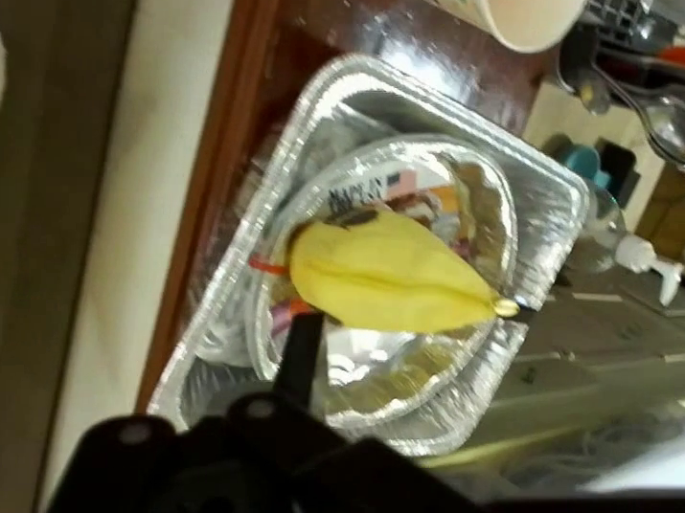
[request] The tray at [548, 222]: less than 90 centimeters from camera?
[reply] yes
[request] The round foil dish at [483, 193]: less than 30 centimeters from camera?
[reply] no
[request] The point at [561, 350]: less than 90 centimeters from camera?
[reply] no
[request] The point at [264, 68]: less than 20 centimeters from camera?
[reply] no
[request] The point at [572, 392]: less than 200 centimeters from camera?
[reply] yes
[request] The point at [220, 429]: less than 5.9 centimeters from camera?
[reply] no
